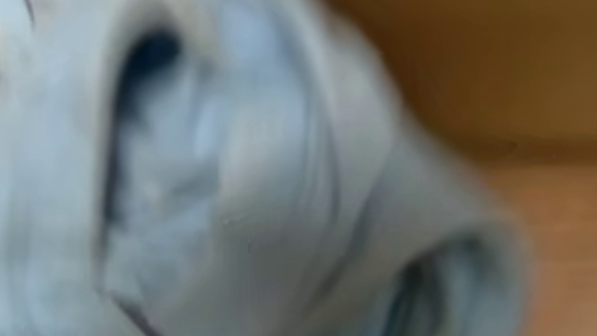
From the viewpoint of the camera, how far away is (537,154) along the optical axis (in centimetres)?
30.2

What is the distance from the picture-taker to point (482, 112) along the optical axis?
285 mm

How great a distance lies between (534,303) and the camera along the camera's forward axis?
28.3cm

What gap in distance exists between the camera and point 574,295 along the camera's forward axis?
0.920ft

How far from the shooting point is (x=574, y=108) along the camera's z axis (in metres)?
0.28

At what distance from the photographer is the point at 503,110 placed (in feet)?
0.92

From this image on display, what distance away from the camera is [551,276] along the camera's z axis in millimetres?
285

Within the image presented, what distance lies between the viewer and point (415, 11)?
21.4 cm

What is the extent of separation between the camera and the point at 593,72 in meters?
0.24
